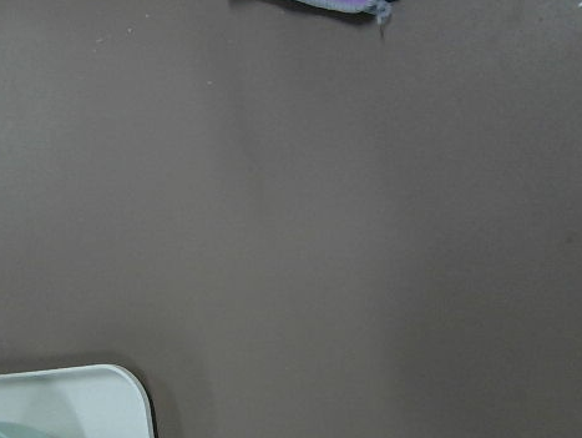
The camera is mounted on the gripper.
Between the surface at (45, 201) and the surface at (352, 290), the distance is 10.0 inches.
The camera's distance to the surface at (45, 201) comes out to 17.7 inches.
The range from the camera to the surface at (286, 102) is 14.6 inches.
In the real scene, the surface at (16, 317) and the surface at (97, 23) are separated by 9.2 inches, point to point.
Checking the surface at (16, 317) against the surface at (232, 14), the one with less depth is the surface at (232, 14).
